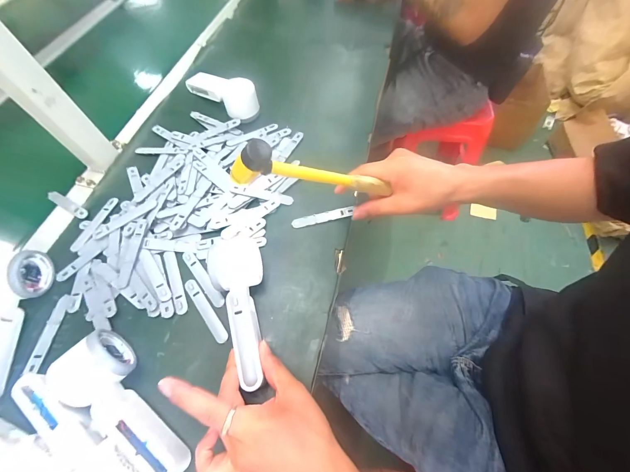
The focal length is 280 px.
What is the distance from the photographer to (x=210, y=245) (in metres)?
0.39

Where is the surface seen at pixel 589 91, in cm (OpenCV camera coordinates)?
(133.2, -70.2, 136.8)

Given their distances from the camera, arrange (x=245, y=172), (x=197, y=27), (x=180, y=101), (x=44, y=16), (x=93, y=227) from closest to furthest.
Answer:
(x=245, y=172)
(x=93, y=227)
(x=180, y=101)
(x=44, y=16)
(x=197, y=27)

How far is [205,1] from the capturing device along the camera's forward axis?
4.695ft

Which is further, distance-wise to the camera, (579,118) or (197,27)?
(197,27)

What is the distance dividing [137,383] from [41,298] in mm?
181

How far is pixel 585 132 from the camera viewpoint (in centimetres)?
132.1

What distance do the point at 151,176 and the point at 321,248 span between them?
297 millimetres

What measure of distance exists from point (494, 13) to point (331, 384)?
2.543 ft

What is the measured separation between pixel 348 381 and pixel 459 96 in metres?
0.79

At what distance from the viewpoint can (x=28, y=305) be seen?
13.90 inches

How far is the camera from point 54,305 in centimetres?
35.7

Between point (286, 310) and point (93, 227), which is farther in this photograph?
point (93, 227)

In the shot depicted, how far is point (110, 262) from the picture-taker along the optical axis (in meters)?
0.38

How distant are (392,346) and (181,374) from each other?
0.28 metres

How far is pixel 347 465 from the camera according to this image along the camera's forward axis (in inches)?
9.62

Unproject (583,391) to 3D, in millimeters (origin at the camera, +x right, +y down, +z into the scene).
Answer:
(280, 162, 294)

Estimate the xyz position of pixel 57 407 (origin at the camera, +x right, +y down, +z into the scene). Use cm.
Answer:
(-24.7, 16.5, 27.0)

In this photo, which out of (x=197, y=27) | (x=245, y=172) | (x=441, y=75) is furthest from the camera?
(x=197, y=27)

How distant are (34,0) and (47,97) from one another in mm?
978

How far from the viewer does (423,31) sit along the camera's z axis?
2.708 feet

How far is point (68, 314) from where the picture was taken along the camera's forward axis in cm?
35.3

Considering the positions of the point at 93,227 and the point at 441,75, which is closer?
the point at 93,227
